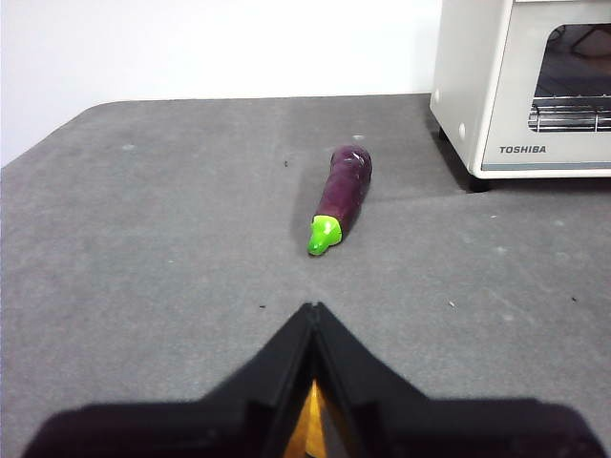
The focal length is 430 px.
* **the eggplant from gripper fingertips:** 27.2 cm
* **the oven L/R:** Right
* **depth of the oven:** 36.5 cm
